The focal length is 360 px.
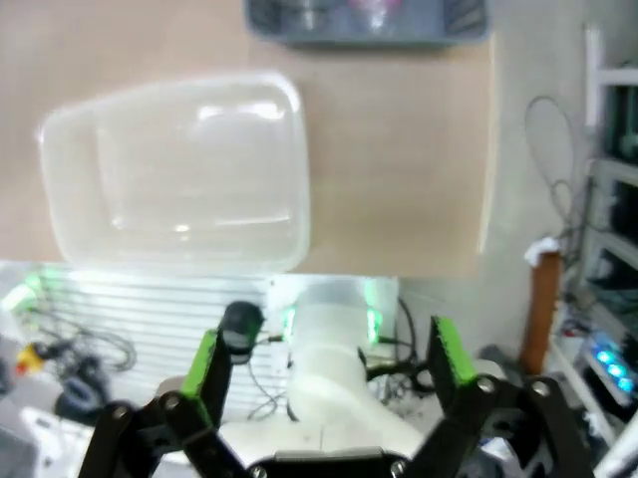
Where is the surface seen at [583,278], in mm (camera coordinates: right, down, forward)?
(1243, 153, 1377)

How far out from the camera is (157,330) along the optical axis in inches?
28.06

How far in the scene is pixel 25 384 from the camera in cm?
81.7

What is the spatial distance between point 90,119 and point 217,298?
15.98 inches

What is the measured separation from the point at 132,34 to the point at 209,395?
479 mm

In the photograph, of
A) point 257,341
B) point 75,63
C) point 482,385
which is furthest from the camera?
point 257,341

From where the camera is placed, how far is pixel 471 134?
0.409 m

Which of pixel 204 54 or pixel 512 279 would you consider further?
pixel 512 279

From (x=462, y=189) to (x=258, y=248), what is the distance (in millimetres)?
276

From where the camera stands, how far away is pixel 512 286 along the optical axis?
1.454m

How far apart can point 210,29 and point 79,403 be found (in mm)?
973

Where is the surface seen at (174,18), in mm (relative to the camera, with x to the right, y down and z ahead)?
(-184, -290, 370)

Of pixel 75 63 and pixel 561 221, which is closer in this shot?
pixel 75 63

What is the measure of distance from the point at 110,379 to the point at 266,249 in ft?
2.167

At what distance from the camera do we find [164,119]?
1.371 ft

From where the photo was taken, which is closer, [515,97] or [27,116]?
[27,116]

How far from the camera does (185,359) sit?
0.736 meters

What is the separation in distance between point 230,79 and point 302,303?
400 millimetres

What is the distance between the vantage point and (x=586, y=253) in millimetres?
1350

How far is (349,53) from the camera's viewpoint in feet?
1.258

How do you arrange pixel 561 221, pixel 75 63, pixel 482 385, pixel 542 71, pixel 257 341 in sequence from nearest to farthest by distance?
pixel 482 385 < pixel 75 63 < pixel 257 341 < pixel 542 71 < pixel 561 221

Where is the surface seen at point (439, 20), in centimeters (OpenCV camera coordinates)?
(14.3, -27.0, 35.7)

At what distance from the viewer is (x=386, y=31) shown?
365 millimetres
